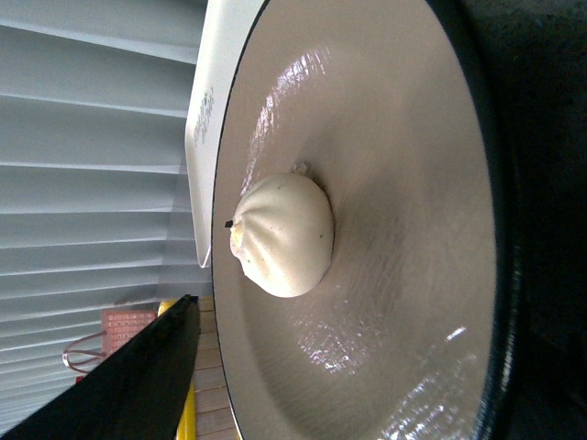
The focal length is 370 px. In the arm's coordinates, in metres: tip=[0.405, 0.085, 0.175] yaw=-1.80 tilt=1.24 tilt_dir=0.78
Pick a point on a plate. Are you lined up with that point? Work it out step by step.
Plate: pixel (358, 91)
Where the gripper would land, going straight down: (406, 299)
Offset right in the picture ≈ -0.027 m
Offset up in the picture ≈ 0.072 m
Picture right, in the arm's axes = (cos(yaw), sin(yaw)) = (cos(-1.80), sin(-1.80)) = (-0.227, -0.974)
Picture up, in the arm's axes = (-sin(yaw), cos(yaw)) = (0.974, -0.227)
Move = offset right * picture right + offset up * picture up = -0.027 * (-0.227, -0.974) + 0.072 * (0.974, -0.227) = (0.076, 0.010) m
Goal = tip + move = (0.405, 0.085) + (0.076, 0.010) = (0.481, 0.095) m
Length of the move = sqrt(0.076^2 + 0.010^2) = 0.077 m
Lined up (within 0.02 m)? 0.077 >= 0.02, so no
